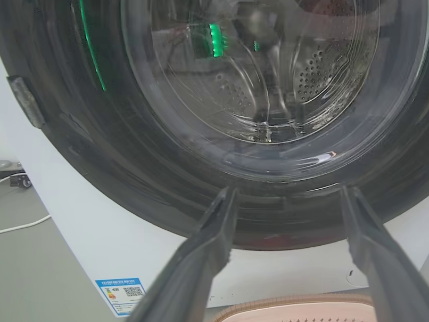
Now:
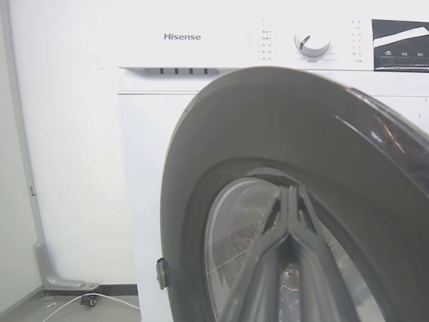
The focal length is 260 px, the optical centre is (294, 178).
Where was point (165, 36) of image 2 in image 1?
out of view
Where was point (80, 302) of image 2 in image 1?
[9, 183]
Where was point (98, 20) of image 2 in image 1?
out of view
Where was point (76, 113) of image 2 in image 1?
out of view
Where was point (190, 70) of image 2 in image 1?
out of view
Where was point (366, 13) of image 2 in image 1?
out of view
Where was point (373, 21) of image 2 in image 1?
out of view
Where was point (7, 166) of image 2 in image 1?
out of view
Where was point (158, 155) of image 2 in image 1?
out of view
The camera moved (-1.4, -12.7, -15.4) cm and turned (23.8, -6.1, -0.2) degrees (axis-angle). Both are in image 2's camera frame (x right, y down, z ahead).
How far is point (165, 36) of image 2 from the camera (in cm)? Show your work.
In image 1: out of view, so can't triangulate
Depth by eye: about 39.7 cm
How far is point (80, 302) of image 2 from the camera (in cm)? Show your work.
In image 1: (9, 183)
Lens distortion: too large to triangulate
Depth by eye: about 101.2 cm
